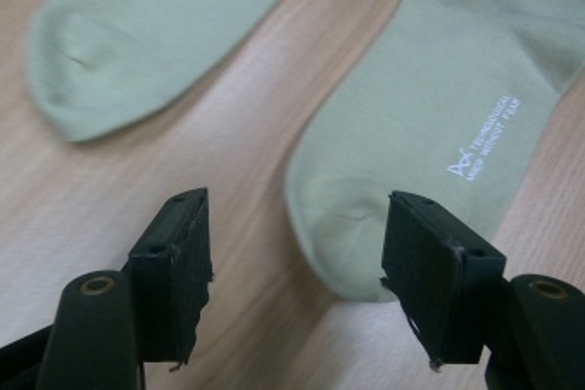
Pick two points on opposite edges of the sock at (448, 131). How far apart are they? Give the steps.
True size ≈ 7.8 cm
Endpoints: (356, 67), (520, 182)
Size in pixels = √((520 − 356)² + (182 − 67)²) = 200 px
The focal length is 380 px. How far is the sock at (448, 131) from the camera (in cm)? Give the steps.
Depth = focal length × true size / size in pixels = 380 × 7.8 / 200 = 14.8 cm
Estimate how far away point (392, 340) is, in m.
0.127
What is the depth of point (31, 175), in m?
0.135
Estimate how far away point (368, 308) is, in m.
0.129
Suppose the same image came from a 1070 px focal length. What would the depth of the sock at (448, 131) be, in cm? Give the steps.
Depth = focal length × true size / size in pixels = 1070 × 7.8 / 200 = 41.7 cm
